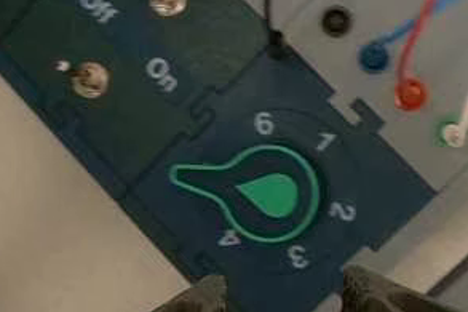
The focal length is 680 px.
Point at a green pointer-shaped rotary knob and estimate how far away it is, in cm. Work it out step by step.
Location: (261, 188)
Edges: (238, 155), (258, 242)
Span in pixels = sqrt((258 - 238)^2 + (242 - 155)^2) = 89 px
Real span ≈ 3.9 cm
Depth = focal length * real span / span in pixels = 680 * 3.9 / 89 = 29.8 cm
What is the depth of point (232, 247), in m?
0.314
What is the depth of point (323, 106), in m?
0.303
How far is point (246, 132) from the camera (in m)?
0.310
